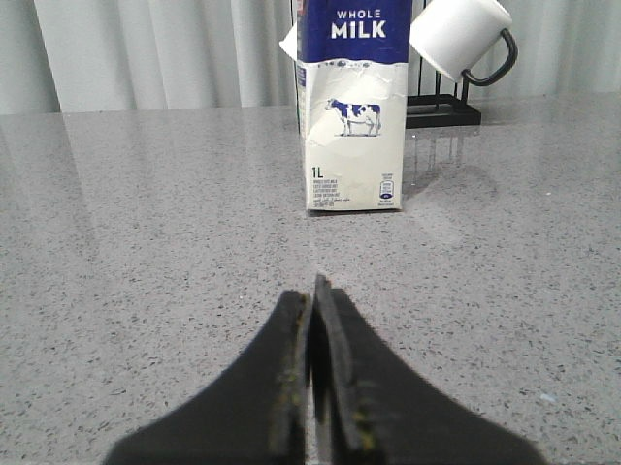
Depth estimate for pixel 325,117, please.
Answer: 33.3 centimeters
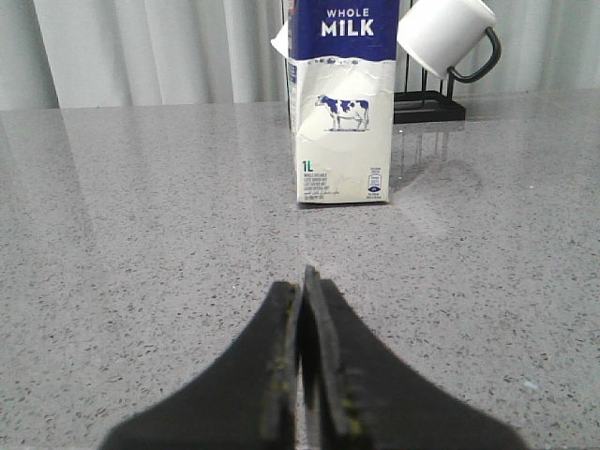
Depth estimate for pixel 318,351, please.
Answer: 8.9 centimeters
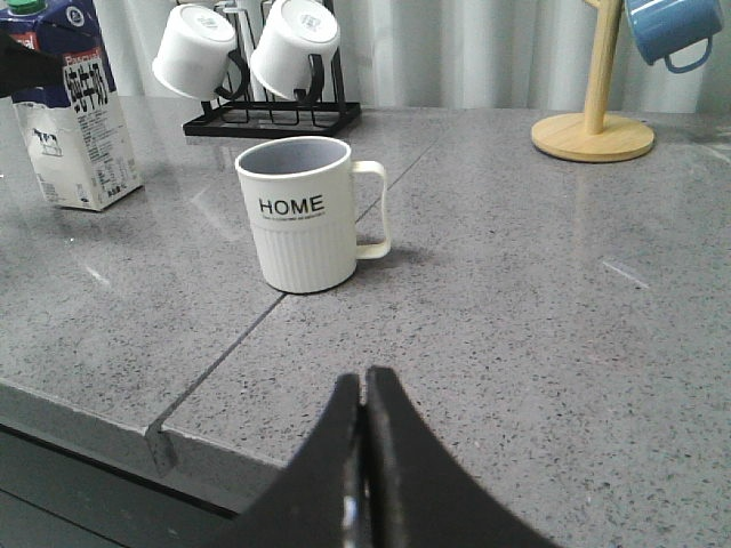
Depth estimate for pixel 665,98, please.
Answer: 70.6 centimeters
